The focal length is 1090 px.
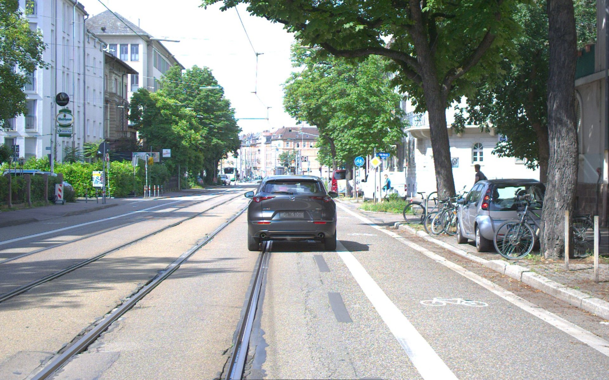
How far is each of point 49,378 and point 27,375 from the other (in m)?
0.18

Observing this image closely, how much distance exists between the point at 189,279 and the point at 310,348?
261 inches

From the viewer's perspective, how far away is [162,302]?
43.6 ft

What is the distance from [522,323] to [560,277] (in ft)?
13.9

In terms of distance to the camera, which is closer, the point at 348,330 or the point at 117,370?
the point at 117,370

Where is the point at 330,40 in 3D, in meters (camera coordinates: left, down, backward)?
(-0.81, -4.18, -31.31)

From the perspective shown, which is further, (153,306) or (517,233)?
(517,233)

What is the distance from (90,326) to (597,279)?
7.81 meters

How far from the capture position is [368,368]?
8759 millimetres

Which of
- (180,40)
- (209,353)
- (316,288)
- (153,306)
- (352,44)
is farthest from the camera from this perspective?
(180,40)

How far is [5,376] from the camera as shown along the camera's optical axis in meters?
8.26

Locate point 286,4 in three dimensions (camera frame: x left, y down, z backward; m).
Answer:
(0.43, -4.95, -29.71)

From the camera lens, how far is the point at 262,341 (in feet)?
33.0

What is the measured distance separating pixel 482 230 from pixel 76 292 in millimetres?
11073

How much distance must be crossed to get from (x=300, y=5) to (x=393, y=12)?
102 inches

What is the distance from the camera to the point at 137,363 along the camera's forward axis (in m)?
8.92

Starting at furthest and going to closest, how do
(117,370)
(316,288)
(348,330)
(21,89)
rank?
1. (21,89)
2. (316,288)
3. (348,330)
4. (117,370)

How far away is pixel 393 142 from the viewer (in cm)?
5231

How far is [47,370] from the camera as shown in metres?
8.61

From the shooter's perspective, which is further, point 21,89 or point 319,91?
point 319,91

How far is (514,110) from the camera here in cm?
4463

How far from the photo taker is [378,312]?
484 inches

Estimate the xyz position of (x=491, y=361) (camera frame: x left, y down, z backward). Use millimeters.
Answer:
(-1604, 1482, -9233)
